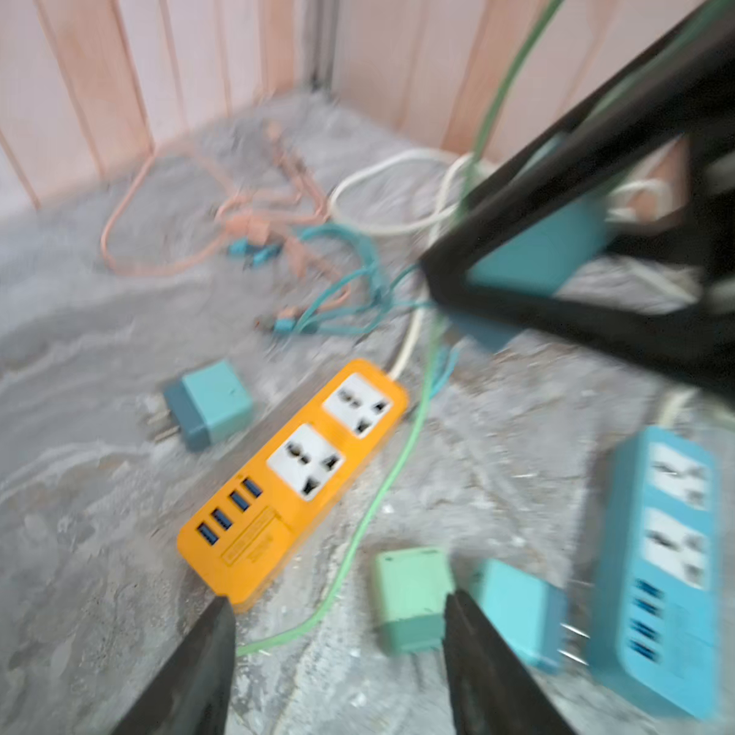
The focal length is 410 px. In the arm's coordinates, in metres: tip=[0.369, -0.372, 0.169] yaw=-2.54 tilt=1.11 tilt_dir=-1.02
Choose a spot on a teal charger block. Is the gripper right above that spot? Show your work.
Teal charger block: at (524, 603)
Going straight down, the gripper lands at: (312, 661)
Gap right in the picture ≈ 0.109 m
Gap up in the picture ≈ 0.023 m
Picture right, in the arm's axes = (cos(yaw), sin(yaw)) = (cos(-2.54), sin(-2.54)) = (-0.824, -0.566)
Picture up, in the arm's axes = (-sin(yaw), cos(yaw)) = (0.566, -0.824)
Move = gap right × picture right + gap up × picture up = 0.109 × (-0.824, -0.566) + 0.023 × (0.566, -0.824) = (-0.077, -0.081) m
New position = tip + move = (0.369, -0.372) + (-0.077, -0.081) = (0.292, -0.453) m
Length of the move = √((-0.077)² + (-0.081)²) = 0.112 m
Lined up (within 0.02 m)? 0.112 ≥ 0.02, so no
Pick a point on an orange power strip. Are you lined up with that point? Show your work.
Orange power strip: at (255, 522)
Going straight down, the gripper lands at: (312, 661)
Gap right in the picture ≈ -0.033 m
Gap up in the picture ≈ 0.056 m
Picture right, in the arm's axes = (cos(yaw), sin(yaw)) = (cos(-2.54), sin(-2.54)) = (-0.824, -0.566)
Picture up, in the arm's axes = (-sin(yaw), cos(yaw)) = (0.566, -0.824)
Move = gap right × picture right + gap up × picture up = -0.033 × (-0.824, -0.566) + 0.056 × (0.566, -0.824) = (0.059, -0.027) m
New position = tip + move = (0.369, -0.372) + (0.059, -0.027) = (0.428, -0.399) m
Length of the move = √(0.059² + (-0.027)²) = 0.065 m
Lined up (within 0.02 m)? 0.065 ≥ 0.02, so no
